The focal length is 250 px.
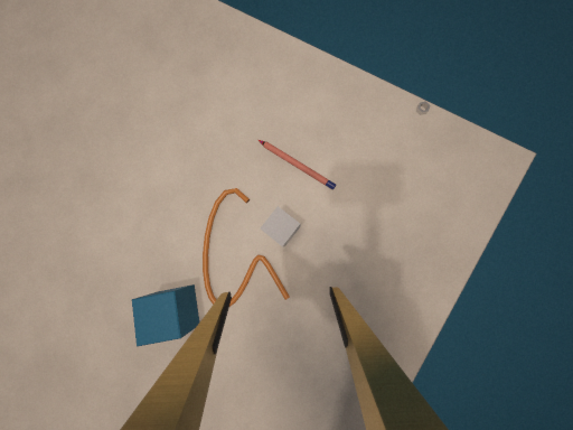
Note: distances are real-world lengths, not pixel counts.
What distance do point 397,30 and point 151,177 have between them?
1.267 meters

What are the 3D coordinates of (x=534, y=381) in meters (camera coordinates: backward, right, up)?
(-0.883, 0.877, -0.588)

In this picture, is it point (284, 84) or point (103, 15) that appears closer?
point (284, 84)

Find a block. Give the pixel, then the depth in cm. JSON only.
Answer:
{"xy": [280, 226], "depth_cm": 26.8}

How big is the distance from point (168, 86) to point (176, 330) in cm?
30.4

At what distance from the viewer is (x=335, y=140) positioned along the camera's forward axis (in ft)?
1.007

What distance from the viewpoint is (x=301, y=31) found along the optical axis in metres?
1.131

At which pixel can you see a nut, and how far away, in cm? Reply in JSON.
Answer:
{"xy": [424, 105], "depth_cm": 30.0}

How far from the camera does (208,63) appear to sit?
33.5 cm

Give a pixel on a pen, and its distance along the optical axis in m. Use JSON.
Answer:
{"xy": [298, 165], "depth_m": 0.299}

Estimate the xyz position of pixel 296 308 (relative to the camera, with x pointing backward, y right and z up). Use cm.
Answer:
(-28.6, 1.1, -10.7)

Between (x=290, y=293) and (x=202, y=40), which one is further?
(x=202, y=40)

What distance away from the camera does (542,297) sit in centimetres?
91.5

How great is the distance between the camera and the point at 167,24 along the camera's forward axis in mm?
348

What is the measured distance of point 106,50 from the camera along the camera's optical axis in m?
0.350

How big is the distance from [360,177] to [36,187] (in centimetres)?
42.3

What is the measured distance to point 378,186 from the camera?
29.6 cm

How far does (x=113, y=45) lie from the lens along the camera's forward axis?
35.1cm

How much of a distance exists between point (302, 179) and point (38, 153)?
360 mm
